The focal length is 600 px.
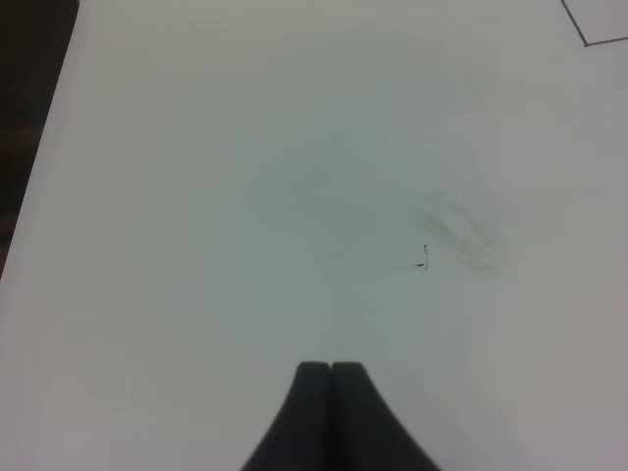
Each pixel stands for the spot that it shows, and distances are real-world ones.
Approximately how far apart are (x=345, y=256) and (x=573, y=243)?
0.142 metres

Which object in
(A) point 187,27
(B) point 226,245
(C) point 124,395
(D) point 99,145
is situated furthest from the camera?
(A) point 187,27

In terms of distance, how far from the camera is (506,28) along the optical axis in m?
0.490

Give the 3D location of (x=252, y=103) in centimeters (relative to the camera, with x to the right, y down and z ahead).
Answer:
(-4.9, -10.4, 48.2)

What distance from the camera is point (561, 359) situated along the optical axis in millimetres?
337

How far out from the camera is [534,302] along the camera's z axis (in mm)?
357

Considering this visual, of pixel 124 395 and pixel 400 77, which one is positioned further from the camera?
pixel 400 77

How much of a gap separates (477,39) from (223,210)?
0.250m

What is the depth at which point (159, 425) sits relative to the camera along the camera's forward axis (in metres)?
0.344

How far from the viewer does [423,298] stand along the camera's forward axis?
0.369 meters

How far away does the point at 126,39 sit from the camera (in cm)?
54.2

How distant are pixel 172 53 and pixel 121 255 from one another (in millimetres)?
209

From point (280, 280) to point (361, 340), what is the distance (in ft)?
0.221

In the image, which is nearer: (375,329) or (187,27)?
(375,329)

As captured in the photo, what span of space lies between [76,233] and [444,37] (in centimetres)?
32.7

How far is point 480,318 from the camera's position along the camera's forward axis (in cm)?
35.7

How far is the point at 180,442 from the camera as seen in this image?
338 millimetres

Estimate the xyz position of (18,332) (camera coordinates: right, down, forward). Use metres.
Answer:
(-0.188, 0.064, 0.385)

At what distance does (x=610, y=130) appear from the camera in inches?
16.50

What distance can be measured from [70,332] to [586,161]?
1.172 ft

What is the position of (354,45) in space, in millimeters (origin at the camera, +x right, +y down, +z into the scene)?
(35, -158, 506)

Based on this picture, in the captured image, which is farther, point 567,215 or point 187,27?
point 187,27

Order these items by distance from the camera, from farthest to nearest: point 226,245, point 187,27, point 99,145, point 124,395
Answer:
point 187,27, point 99,145, point 226,245, point 124,395
